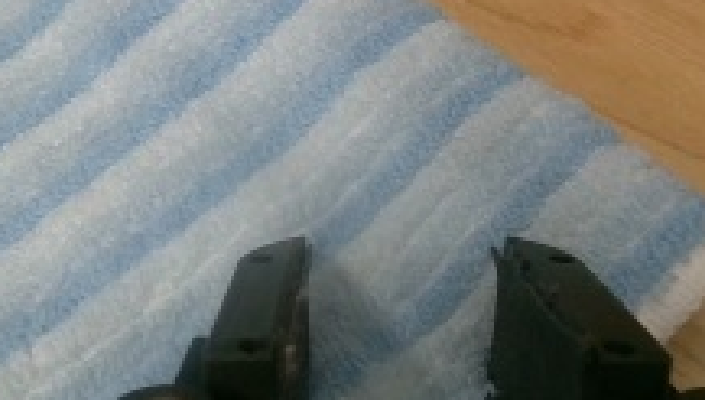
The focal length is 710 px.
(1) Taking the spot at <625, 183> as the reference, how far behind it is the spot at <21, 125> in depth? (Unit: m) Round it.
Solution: 0.02 meters
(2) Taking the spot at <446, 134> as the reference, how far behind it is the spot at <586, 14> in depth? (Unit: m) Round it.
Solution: 0.04 meters
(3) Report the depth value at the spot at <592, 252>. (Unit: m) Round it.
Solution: 0.10 meters
